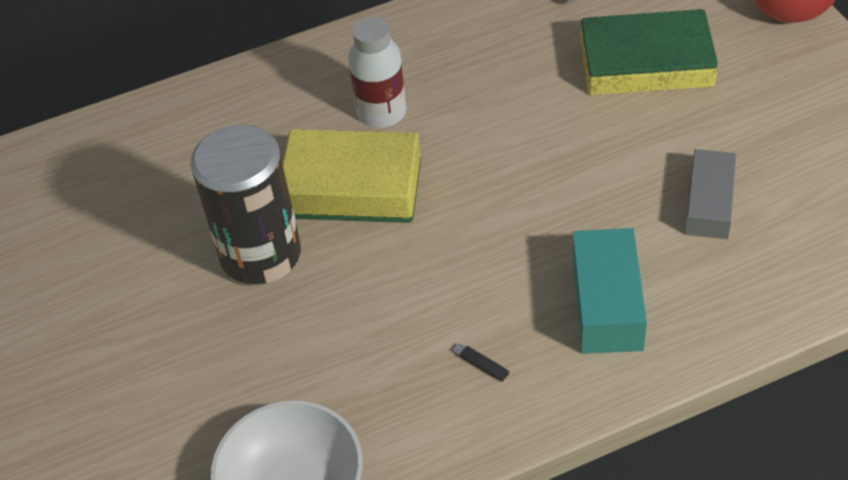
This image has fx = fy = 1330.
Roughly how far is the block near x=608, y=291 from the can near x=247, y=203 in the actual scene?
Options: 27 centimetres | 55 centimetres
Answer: 27 centimetres
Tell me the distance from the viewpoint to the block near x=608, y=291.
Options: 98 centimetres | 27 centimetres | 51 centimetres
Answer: 98 centimetres
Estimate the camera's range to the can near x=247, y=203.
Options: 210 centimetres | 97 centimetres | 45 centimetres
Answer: 97 centimetres
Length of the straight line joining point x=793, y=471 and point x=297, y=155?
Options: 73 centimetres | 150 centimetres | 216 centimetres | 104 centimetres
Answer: 104 centimetres
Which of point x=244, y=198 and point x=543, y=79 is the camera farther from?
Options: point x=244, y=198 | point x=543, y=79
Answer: point x=543, y=79
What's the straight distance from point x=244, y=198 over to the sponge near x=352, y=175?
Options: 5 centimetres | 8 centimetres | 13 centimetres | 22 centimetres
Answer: 13 centimetres
